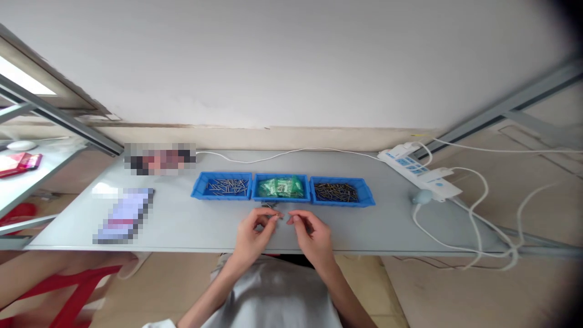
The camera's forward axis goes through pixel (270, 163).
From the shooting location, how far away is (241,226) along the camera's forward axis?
0.893 ft

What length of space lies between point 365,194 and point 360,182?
0.04 m

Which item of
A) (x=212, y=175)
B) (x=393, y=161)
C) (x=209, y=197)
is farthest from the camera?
(x=393, y=161)

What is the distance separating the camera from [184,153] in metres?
0.45

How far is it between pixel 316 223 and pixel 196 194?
0.30 meters

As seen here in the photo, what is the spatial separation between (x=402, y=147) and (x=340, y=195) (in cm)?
30.5

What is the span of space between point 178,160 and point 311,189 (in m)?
0.41

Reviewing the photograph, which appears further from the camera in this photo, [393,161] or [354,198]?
[393,161]

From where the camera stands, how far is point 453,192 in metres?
0.40

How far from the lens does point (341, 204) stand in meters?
0.37

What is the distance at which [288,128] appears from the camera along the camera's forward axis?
0.44m

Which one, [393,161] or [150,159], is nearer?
[150,159]

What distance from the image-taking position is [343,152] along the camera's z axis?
0.53 meters

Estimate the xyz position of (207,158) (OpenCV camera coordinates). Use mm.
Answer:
(-219, -24, 496)

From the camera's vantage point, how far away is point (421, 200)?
368 mm

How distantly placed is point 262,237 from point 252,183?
0.532 ft

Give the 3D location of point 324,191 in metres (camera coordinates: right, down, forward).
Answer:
(0.154, 0.105, 0.401)

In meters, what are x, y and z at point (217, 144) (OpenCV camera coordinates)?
(-0.178, -0.087, 0.481)

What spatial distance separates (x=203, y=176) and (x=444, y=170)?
66.0cm

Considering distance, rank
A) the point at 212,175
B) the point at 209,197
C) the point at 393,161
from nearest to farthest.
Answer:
the point at 209,197
the point at 212,175
the point at 393,161

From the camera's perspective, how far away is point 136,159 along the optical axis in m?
0.39

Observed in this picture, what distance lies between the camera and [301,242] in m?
0.28
